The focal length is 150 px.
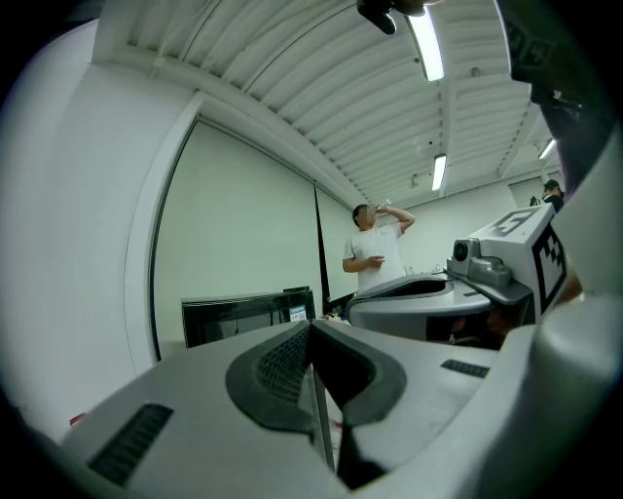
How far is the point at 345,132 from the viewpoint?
176.2 centimetres

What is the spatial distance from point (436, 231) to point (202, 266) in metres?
4.825

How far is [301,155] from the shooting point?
1.798m

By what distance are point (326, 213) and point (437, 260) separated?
3.265 metres

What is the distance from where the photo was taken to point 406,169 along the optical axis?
2550 mm

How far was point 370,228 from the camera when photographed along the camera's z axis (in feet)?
4.897

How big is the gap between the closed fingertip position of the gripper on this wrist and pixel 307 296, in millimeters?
424

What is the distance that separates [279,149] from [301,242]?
1.228 metres

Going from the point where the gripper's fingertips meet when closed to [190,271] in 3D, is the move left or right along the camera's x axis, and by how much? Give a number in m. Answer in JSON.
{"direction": "left", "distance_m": 0.786}

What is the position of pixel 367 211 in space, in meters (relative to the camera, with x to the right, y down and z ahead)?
(0.594, -0.393, 1.455)

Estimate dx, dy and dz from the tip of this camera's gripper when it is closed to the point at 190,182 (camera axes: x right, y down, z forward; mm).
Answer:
(-916, -552, 764)

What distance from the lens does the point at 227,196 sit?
112.8cm

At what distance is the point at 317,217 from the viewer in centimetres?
219.6

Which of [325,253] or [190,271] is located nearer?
[190,271]

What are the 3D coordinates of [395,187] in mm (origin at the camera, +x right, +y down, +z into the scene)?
(2116, -1519, 3213)

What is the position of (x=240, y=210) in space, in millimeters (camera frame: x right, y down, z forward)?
(-620, -344, 1219)

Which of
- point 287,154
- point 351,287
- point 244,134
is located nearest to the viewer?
point 244,134

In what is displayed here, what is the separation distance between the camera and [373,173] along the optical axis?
8.954 feet

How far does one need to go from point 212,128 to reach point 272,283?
1.682 metres

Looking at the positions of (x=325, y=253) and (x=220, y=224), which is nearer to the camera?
(x=220, y=224)

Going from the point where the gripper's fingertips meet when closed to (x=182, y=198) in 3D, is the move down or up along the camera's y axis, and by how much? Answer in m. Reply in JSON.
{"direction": "up", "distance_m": 0.409}

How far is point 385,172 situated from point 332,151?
52.22 inches

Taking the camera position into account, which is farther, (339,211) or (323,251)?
(339,211)

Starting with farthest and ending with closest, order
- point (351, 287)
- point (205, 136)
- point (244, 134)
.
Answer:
point (351, 287)
point (244, 134)
point (205, 136)

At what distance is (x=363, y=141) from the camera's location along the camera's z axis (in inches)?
76.16

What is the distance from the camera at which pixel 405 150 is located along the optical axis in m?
2.060

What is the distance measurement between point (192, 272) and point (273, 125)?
5.833 feet
